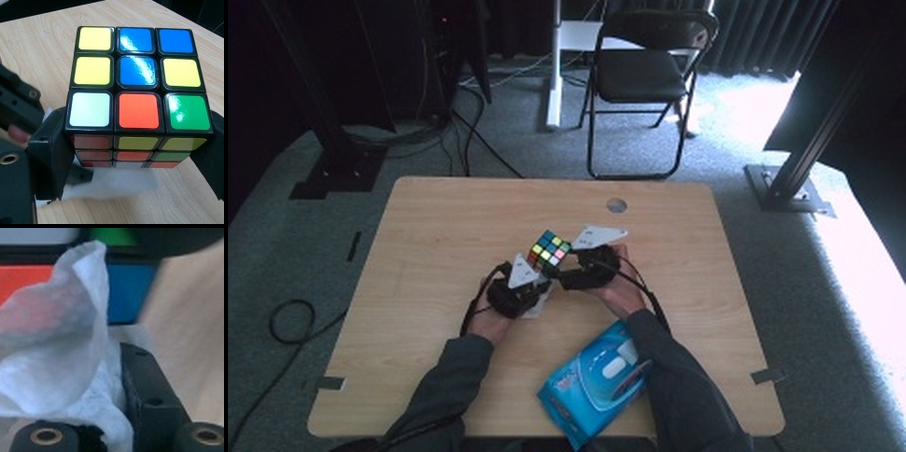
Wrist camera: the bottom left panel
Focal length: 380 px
[request] Checking: how far is the crumpled white wipe @ (39,355) from the point at (152,244), in centimeters? Round it.
[reply] About 3 cm.
[request] Tell me the distance from the viewpoint to the point at (173,327). (Unit: centimeters) Round it.
[reply] About 18 cm.
[request] Measure how far the point at (145,401) and the point at (46,399) are from each other. (Unit: centimeters) Round it.
[reply] About 2 cm.
[request] Could you check if the crumpled white wipe @ (39,355) is closer to the camera than 12 cm?
[reply] Yep.
[request] What's the distance to the point at (156,412) from the camera position, in centimeters? Round it.
[reply] About 8 cm.
[request] i need the depth for the point at (152,244)
(Unit: centimeters) Round it.
[reply] About 6 cm.
[request] What's the distance to the point at (145,401) from the camera position, in centimeters? Round it.
[reply] About 8 cm.
